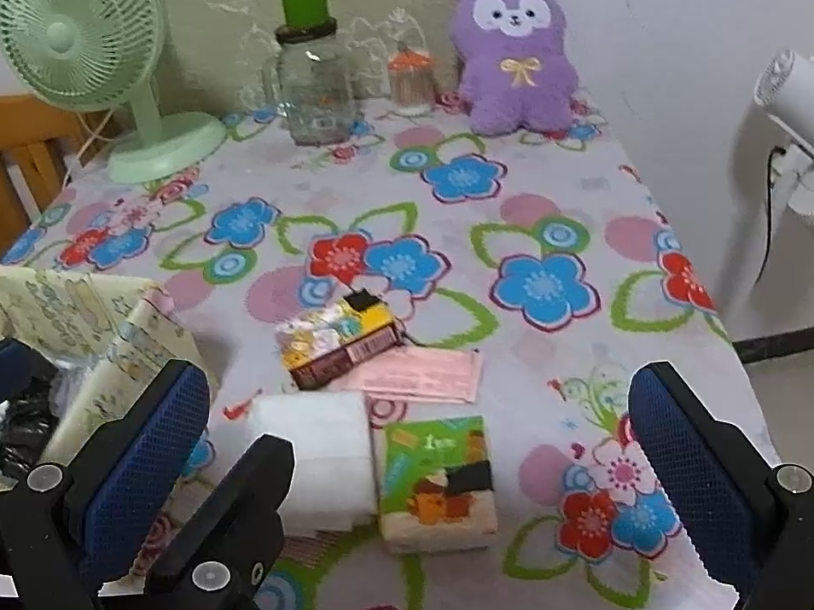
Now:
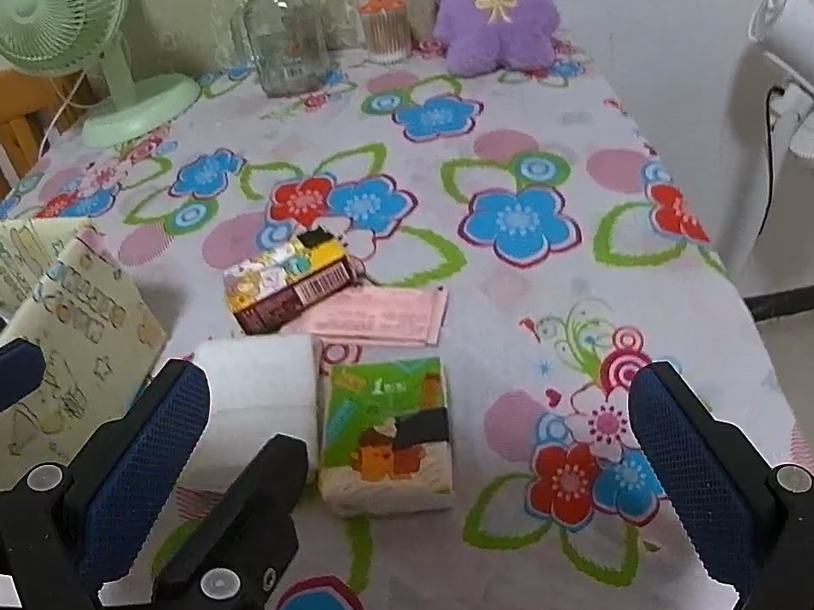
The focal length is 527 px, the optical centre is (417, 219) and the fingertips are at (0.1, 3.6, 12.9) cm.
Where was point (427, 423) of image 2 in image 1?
[473, 474]
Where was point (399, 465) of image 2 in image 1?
[451, 510]
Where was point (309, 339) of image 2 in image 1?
[361, 396]
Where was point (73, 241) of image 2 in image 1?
[142, 303]
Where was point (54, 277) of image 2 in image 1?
[126, 338]
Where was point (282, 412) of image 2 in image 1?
[340, 463]
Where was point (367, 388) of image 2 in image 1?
[419, 443]
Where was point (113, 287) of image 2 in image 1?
[175, 344]
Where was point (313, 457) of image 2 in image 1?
[371, 503]
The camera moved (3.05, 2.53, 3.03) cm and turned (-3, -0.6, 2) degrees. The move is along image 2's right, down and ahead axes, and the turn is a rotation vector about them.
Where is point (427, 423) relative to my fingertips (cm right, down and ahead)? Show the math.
In image 1: (473, 474)
Lens distortion: too large to triangulate
Depth by eye ≈ 21.4 cm
Right of the camera ≈ 0.4 cm
Down from the camera ≈ 8.8 cm
From the fingertips = (right, down, depth) - fingertips = (0.4, 8.8, 21.4) - (0.1, 3.6, 12.9) = (0.3, 5.2, 8.5) cm
Between the fingers? no
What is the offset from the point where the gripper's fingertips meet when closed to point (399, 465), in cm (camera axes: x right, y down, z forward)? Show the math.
In image 1: (451, 510)
Lens distortion: too large to triangulate
Depth by eye ≈ 19.9 cm
Right of the camera ≈ -0.7 cm
Down from the camera ≈ 10.1 cm
From the fingertips = (right, down, depth) - fingertips = (-0.7, 10.1, 19.9) - (0.1, 3.6, 12.9) = (-0.8, 6.5, 7.0) cm
Between the fingers? no
